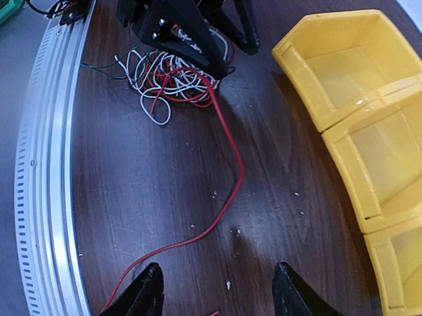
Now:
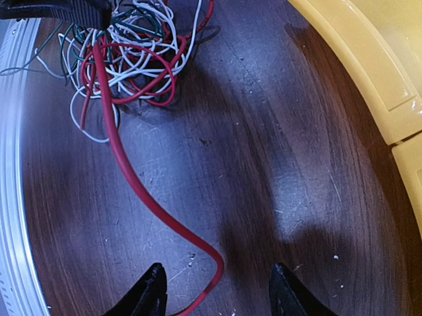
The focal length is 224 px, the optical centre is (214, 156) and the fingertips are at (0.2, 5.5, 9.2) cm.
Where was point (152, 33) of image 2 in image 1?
[200, 65]
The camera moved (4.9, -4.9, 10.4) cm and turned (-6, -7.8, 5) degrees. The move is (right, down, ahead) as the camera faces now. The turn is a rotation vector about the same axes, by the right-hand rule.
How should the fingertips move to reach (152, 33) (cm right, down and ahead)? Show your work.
Same point in image 1: (200, 65)
Lens distortion: too large to triangulate
Depth by eye ≈ 13.7 cm
Right of the camera ≈ -4.3 cm
Down from the camera ≈ -8.6 cm
Offset = (right, down, depth) - fingertips = (-4.3, -8.6, 13.7) - (0.2, 5.5, 9.2) = (-4.5, -14.1, 4.5) cm
Is that point where the fingertips would close? no
